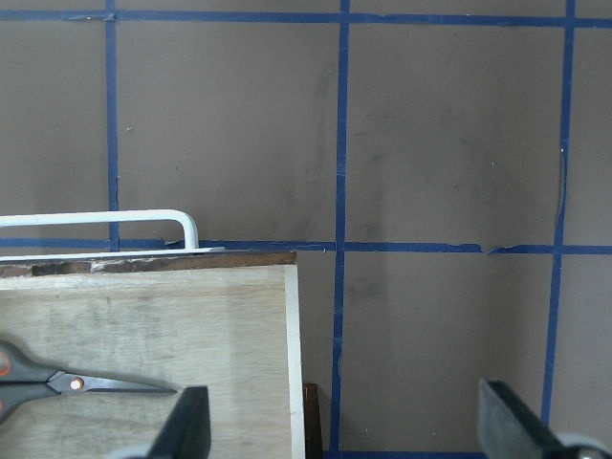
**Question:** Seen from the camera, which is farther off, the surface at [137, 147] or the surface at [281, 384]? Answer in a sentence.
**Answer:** Looking at the surface at [137, 147] and the surface at [281, 384], the one further back is the surface at [137, 147].

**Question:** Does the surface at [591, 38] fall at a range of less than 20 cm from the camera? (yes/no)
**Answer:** No

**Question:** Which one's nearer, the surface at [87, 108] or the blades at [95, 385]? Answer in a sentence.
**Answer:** From the camera's viewpoint, the closer of the surface at [87, 108] and the blades at [95, 385] is the blades at [95, 385].

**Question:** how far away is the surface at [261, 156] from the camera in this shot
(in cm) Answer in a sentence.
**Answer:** Relative to the camera, the surface at [261, 156] sits at a depth of 46.4 cm.

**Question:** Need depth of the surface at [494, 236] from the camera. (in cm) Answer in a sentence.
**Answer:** Relative to the camera, the surface at [494, 236] sits at a depth of 47.3 cm.

